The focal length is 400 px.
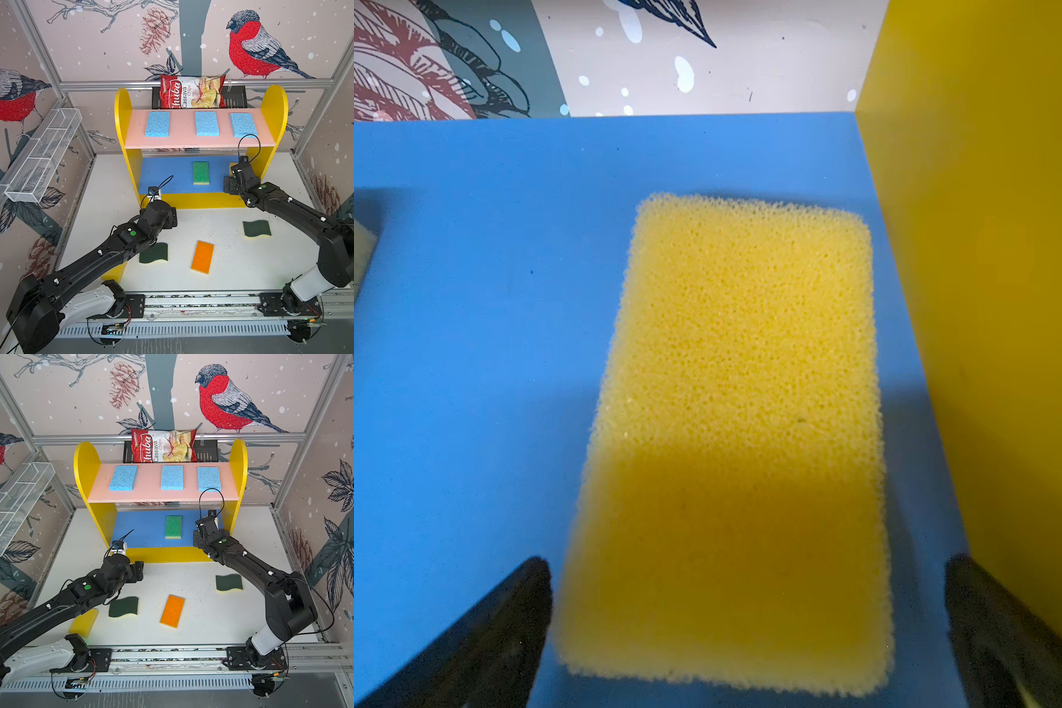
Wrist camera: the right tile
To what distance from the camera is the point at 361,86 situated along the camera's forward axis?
1.244 feet

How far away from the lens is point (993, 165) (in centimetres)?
8.8

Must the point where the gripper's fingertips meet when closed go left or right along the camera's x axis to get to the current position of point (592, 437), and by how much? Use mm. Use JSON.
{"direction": "left", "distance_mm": 43}

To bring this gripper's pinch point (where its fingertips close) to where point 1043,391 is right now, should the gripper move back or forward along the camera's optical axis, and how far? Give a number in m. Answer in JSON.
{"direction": "back", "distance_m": 0.017}

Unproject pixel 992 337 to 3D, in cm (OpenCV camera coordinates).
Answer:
(7.1, -0.4, 9.2)

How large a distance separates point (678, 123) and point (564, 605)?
164 millimetres

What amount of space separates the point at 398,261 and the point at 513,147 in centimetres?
5.8

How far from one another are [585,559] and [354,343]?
3.99 inches

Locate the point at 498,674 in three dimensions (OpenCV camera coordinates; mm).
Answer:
(-40, 58, 83)

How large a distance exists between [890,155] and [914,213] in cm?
2.8

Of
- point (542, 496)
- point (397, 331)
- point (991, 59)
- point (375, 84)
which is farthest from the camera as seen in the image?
point (375, 84)

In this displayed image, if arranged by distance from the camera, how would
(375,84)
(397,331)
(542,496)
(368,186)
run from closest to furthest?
(542,496) → (397,331) → (368,186) → (375,84)

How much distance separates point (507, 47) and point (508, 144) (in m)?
0.263

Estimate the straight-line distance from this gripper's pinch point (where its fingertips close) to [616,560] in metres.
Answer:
0.031

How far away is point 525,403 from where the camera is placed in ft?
0.418

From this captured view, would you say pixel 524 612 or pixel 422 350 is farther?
pixel 422 350

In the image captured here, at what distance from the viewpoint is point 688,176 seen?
6.20 inches

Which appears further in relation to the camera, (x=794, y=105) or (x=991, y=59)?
(x=794, y=105)

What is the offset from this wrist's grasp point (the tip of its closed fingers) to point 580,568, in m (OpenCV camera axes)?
(-0.040, 0.000, 0.007)

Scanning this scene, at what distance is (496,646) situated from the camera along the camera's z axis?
0.080 meters

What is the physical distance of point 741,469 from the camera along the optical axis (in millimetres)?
103

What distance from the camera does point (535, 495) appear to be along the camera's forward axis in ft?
0.386

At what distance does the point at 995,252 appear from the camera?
0.291 ft

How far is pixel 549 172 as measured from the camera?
160 millimetres

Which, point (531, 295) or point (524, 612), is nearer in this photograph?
point (524, 612)

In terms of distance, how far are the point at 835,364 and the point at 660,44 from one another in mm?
352

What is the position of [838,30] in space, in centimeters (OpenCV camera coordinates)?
(11.4, -26.3, 33.1)
